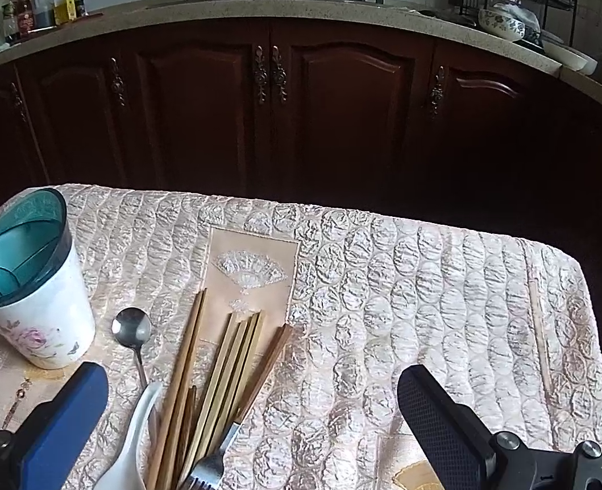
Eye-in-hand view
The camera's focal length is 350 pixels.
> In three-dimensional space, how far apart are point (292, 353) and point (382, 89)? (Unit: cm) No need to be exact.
74 cm
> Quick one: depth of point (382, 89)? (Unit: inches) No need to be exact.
32 in
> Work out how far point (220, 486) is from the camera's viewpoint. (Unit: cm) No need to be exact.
22 cm
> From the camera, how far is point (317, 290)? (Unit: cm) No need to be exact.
37 cm
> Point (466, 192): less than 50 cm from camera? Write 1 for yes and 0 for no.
0
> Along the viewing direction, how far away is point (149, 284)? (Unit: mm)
361 mm
